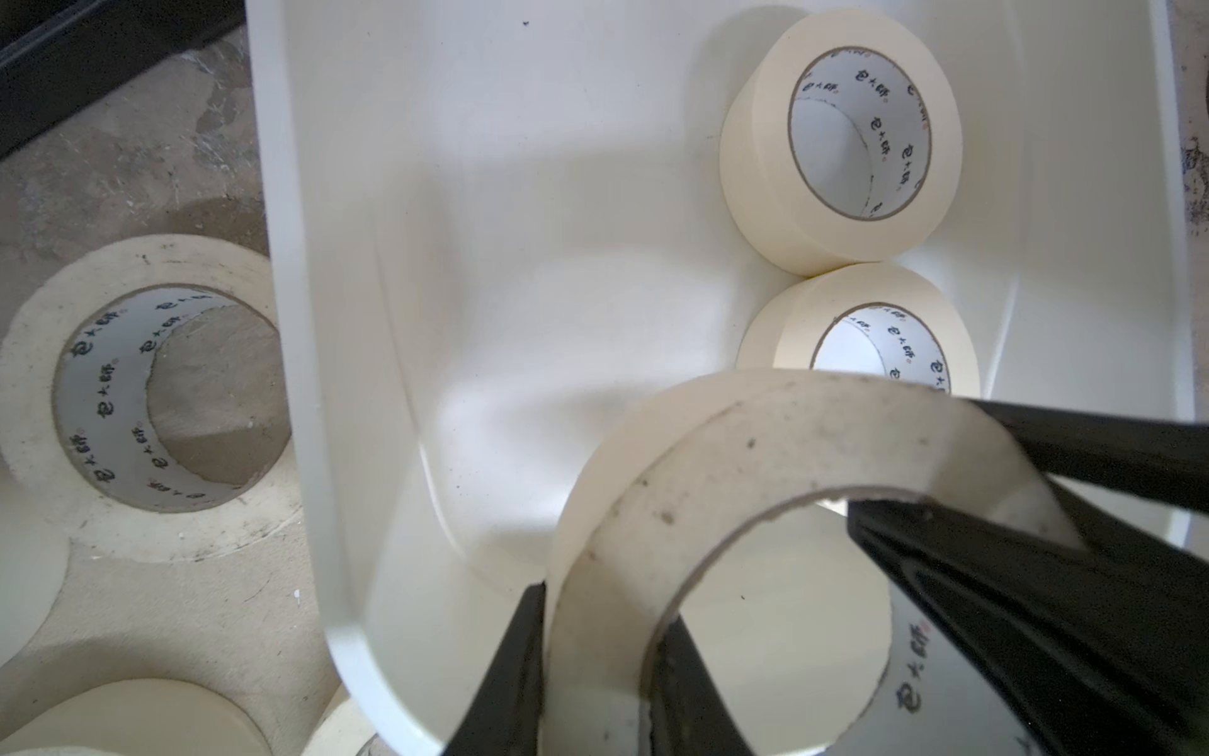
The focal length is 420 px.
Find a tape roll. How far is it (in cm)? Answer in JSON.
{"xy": [841, 132], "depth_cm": 24.5}
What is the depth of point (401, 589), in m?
0.139
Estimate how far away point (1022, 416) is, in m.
0.079
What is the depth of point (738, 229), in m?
0.232
